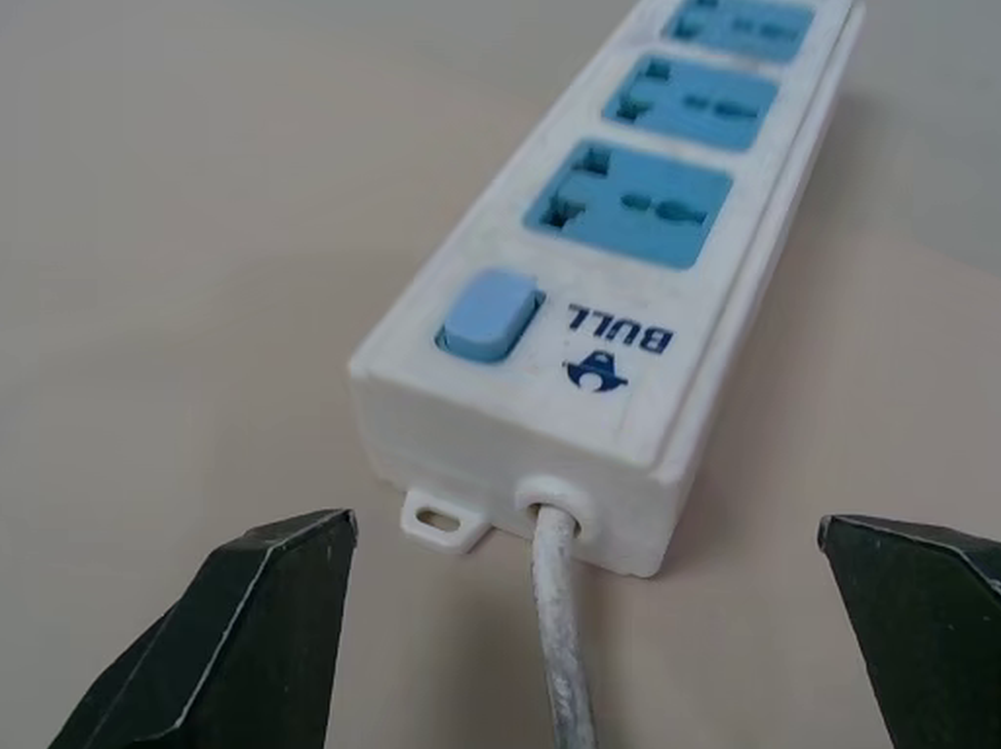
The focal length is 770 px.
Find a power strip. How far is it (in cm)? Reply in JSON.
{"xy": [549, 363], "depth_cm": 13.9}
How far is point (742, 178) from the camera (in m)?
0.173
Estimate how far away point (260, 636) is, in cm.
7.0
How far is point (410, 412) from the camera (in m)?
0.141
